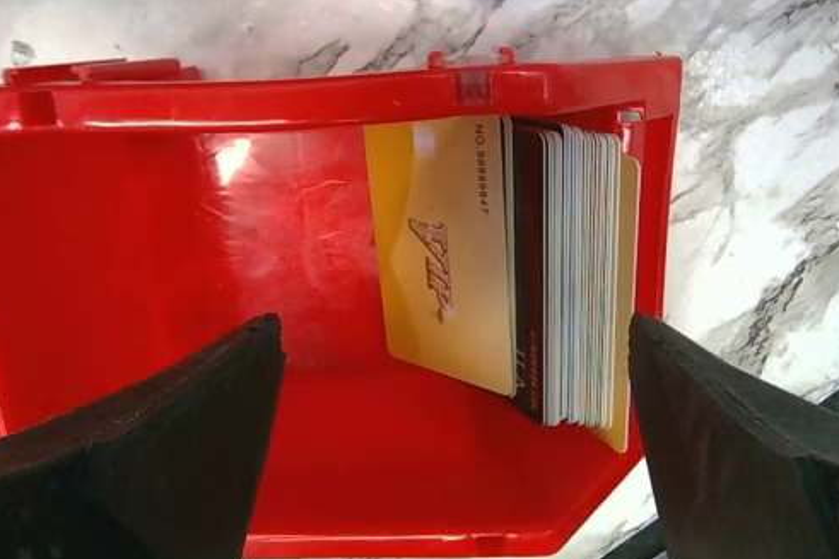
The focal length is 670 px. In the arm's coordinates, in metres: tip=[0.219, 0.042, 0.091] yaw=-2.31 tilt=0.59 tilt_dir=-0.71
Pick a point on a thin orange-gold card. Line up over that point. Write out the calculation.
Thin orange-gold card: pixel (434, 170)
Spot straight below the gripper: (464, 267)
Offset right in the image ≈ -0.009 m
Offset up in the image ≈ 0.029 m
Image right, in the arm's axes = (cos(yaw), sin(yaw)) = (cos(-2.31), sin(-2.31)) = (-0.674, -0.739)
Image up, in the arm's axes = (-sin(yaw), cos(yaw)) = (0.739, -0.674)
Move = offset right × image right + offset up × image up = -0.009 × (-0.674, -0.739) + 0.029 × (0.739, -0.674) = (0.027, -0.013) m
New position = tip + move = (0.219, 0.042) + (0.027, -0.013) = (0.246, 0.029) m
Length of the move = √(0.027² + (-0.013)²) = 0.030 m
Lined up already (within 0.02 m)? 0.030 ≥ 0.02, so no
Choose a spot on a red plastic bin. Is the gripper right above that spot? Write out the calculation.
Red plastic bin: pixel (123, 209)
Spot straight below the gripper: (464, 267)
Offset right in the image ≈ -0.109 m
Offset up in the image ≈ 0.016 m
Image right, in the arm's axes = (cos(yaw), sin(yaw)) = (cos(-2.31), sin(-2.31)) = (-0.674, -0.739)
Image up, in the arm's axes = (-sin(yaw), cos(yaw)) = (0.739, -0.674)
Move = offset right × image right + offset up × image up = -0.109 × (-0.674, -0.739) + 0.016 × (0.739, -0.674) = (0.085, 0.070) m
New position = tip + move = (0.219, 0.042) + (0.085, 0.070) = (0.304, 0.112) m
Length of the move = √(0.085² + 0.070²) = 0.110 m
Lined up (within 0.02 m)? 0.110 ≥ 0.02, so no
